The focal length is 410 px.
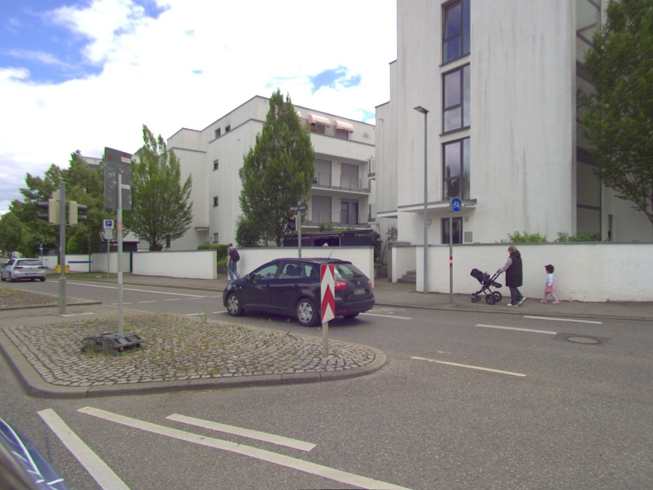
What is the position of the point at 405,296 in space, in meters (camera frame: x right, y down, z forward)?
(1.59, 1.01, 8.15)

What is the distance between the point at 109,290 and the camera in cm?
2011

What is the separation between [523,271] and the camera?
10391 millimetres

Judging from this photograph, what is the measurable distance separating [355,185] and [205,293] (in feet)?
65.0

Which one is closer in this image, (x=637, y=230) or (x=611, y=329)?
(x=611, y=329)

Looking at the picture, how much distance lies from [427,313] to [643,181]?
7.55 m

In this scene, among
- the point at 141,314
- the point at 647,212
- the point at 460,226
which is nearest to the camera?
the point at 141,314

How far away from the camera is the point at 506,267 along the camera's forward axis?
10.7 metres

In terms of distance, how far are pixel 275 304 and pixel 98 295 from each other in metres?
11.2

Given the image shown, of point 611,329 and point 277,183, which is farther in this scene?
point 277,183

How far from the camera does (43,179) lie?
106 ft

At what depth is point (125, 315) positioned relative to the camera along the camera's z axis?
33.9ft

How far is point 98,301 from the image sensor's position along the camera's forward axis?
14.6 meters

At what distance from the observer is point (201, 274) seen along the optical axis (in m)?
23.5

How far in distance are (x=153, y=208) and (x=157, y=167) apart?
386 cm

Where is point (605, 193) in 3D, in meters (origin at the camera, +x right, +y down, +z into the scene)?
(10.13, -1.83, 14.34)

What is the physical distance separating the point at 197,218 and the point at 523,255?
31.4 meters

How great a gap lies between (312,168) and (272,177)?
2627mm

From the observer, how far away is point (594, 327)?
26.1ft

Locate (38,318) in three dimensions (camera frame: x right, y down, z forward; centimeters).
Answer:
(-695, 171, 1016)

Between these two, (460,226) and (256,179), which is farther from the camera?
(256,179)

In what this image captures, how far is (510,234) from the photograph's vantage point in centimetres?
1441

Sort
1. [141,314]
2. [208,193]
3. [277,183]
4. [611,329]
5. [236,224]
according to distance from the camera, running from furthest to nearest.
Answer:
1. [208,193]
2. [236,224]
3. [277,183]
4. [141,314]
5. [611,329]
